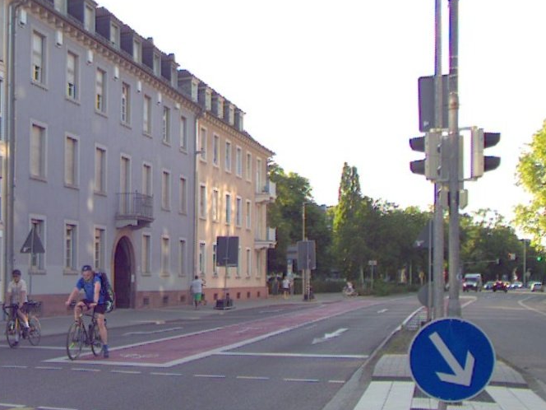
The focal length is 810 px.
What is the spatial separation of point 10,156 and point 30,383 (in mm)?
18992

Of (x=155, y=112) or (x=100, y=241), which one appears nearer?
(x=100, y=241)

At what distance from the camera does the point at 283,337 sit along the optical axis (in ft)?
63.9

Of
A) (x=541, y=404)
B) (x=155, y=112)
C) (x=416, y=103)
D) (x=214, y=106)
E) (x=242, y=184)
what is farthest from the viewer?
(x=242, y=184)

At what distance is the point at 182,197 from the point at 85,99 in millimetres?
13733

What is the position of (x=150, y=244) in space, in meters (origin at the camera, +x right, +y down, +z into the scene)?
(-6.33, 1.92, 41.73)

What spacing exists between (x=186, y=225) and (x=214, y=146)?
805 cm

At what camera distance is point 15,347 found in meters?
15.1

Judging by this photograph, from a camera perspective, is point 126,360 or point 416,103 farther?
point 416,103

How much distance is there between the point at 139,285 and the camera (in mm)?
39864

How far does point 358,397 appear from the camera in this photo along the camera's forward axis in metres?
9.95

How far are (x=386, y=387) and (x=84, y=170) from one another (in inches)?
985

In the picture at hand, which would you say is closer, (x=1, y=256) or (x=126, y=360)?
(x=126, y=360)

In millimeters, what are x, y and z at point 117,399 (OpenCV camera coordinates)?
(-1762, 2134, 9045)

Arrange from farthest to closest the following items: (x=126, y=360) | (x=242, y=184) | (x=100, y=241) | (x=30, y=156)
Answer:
(x=242, y=184)
(x=100, y=241)
(x=30, y=156)
(x=126, y=360)

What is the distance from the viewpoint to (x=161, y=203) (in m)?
43.5

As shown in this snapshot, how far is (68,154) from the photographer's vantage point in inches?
1291

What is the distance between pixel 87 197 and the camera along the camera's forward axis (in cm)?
3410

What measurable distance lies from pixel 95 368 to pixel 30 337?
6687 mm

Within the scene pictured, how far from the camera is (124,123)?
38.4 m

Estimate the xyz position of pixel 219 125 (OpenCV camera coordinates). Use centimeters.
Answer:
(-366, -510, 5517)

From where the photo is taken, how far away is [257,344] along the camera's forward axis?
17175 millimetres

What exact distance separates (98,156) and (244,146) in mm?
26832
